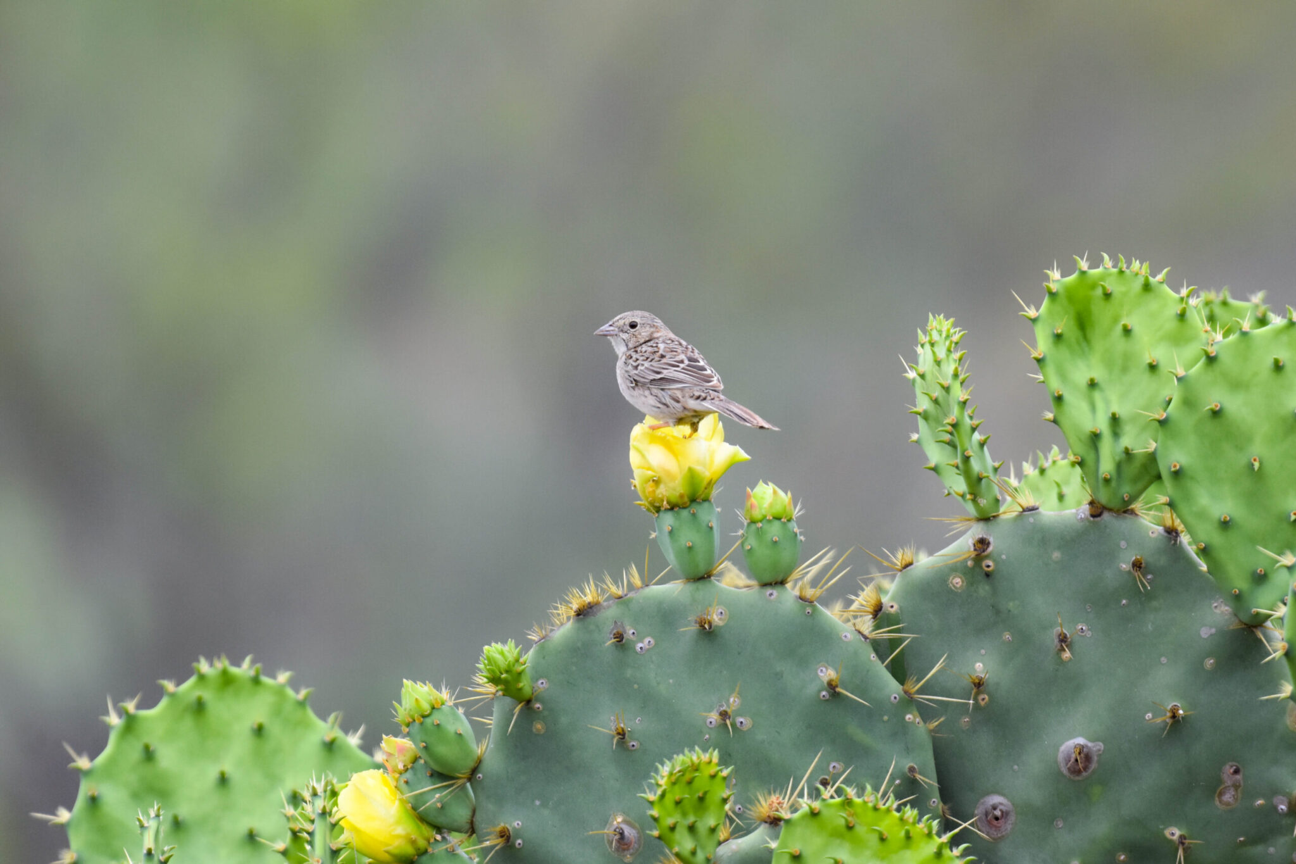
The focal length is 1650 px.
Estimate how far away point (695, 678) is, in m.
1.07
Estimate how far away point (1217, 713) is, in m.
1.07
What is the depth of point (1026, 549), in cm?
111.2
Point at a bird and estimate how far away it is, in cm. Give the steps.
Location: (667, 375)
Edge pixels: (603, 325), (776, 429)
Size in the image = √((776 - 603)² + (429 - 325)²) = 202 px
Real size ≈ 14.1 cm
Distance from the camera = focal length · real size / size in the image = 1650 · 14.1 / 202 = 115.2 cm
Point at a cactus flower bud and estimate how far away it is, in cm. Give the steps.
Location: (679, 461)
Edge pixels: (634, 475), (740, 447)
Size in the image = √((740 - 634)² + (475 - 447)²) = 110 px
Real size ≈ 7.2 cm
Distance from the camera = focal length · real size / size in the image = 1650 · 7.2 / 110 = 108.0 cm
